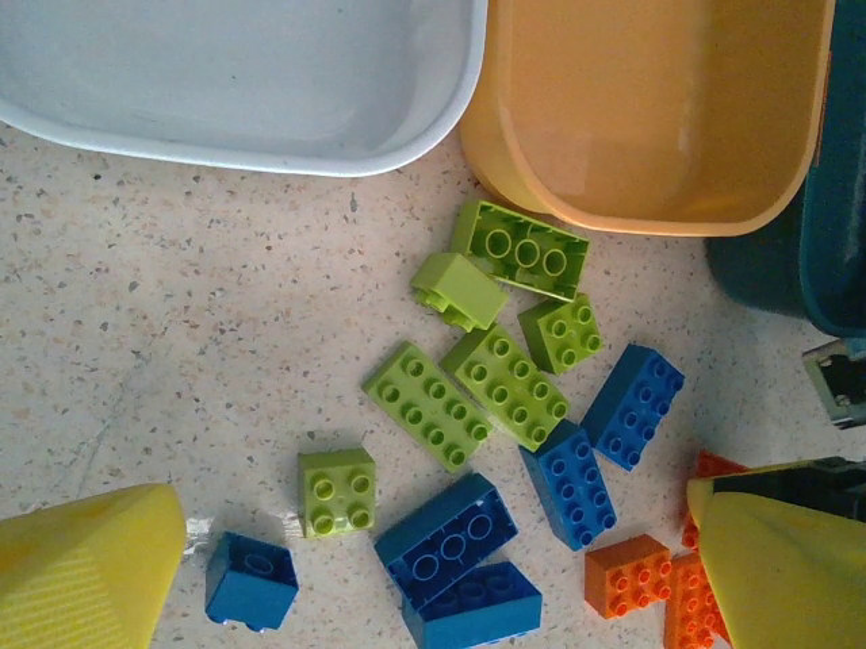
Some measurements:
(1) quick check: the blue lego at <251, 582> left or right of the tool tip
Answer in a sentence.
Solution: Relative to the end effector, the blue lego at <251, 582> falls on the left.
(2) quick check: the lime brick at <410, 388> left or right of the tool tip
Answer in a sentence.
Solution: Relative to the end effector, the lime brick at <410, 388> falls on the left.
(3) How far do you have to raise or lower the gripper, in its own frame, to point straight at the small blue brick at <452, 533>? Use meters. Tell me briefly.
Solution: Move 0.131 meters down.
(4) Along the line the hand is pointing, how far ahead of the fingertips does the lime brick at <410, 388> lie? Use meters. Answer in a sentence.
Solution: The approach-axis offset between the TCP and the lime brick at <410, 388> is 0.137 meters.
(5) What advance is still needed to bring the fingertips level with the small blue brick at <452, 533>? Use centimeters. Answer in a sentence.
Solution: Moving straight along its axis, the tool tip reaches the level of the small blue brick at <452, 533> after 11.1 centimeters.
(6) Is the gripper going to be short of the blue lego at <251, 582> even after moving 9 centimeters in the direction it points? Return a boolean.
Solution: False
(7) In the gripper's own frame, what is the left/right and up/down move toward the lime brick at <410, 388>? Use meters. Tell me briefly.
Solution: Move the gripper 0.014 meters left and 0.066 meters down.
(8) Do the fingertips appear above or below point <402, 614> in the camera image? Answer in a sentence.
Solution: In the camera image, the fingertips are above point <402, 614>.
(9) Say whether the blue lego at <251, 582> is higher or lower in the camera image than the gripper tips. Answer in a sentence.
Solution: The blue lego at <251, 582> is lower in the camera image.
